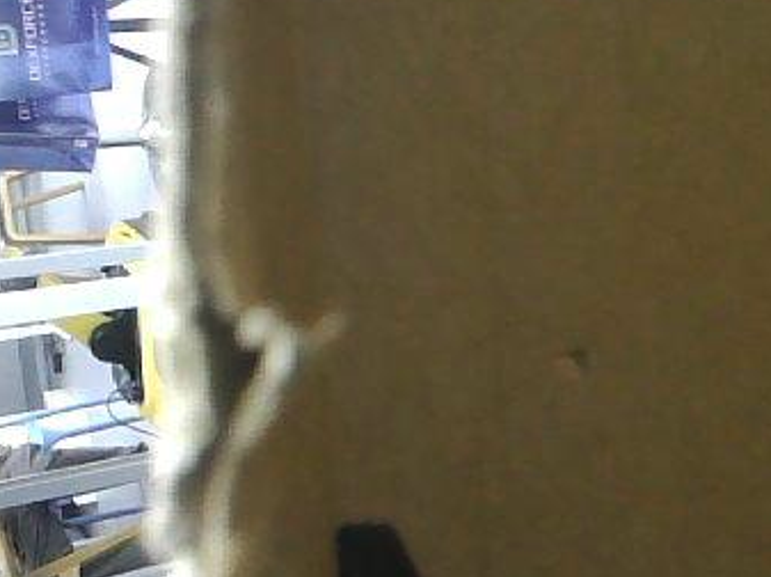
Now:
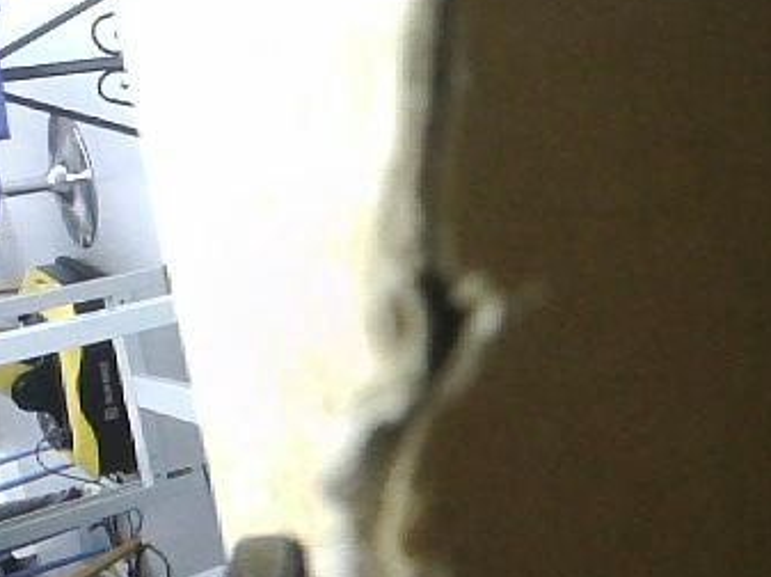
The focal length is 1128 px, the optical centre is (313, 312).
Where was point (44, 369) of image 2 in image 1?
[123, 322]
